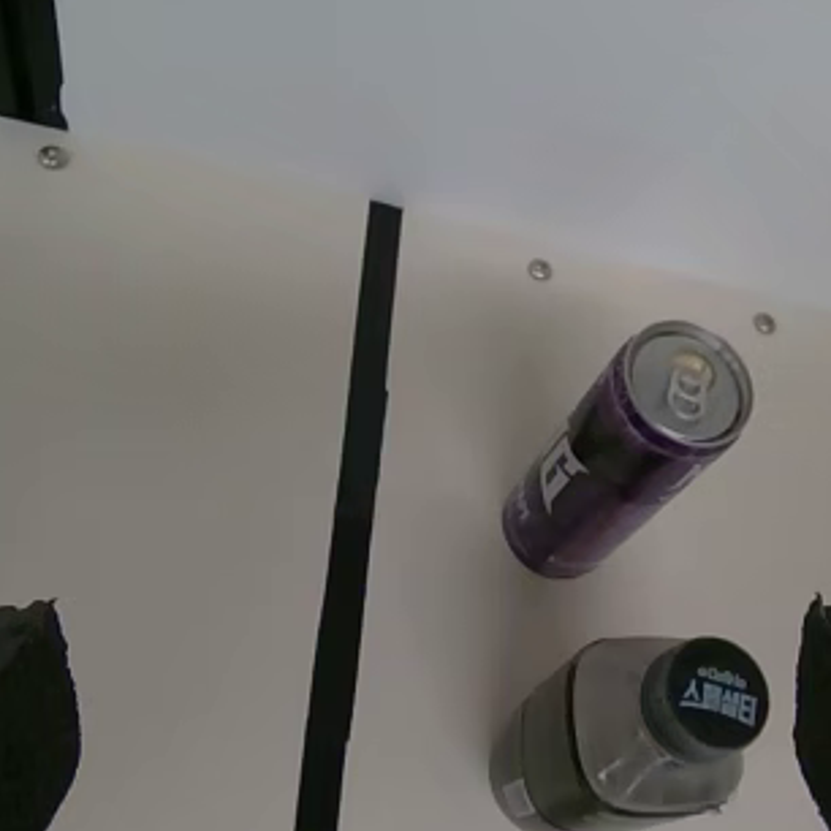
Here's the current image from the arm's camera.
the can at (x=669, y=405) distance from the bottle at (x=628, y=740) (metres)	0.13
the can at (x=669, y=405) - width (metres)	0.05
